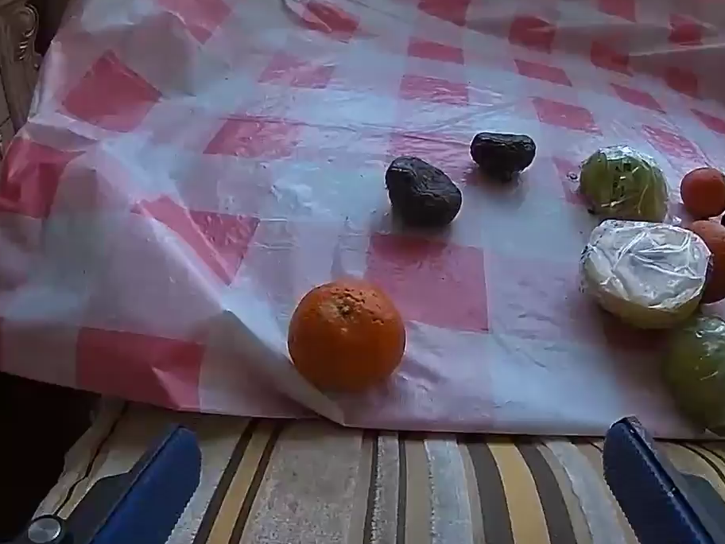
Judging by eye, the red-and-white checked plastic cloth at 238,71 is 14 inches from the camera.
In this photo, of the dark fruit at 424,197 and the orange at 344,330, the one closer to the camera is the orange.
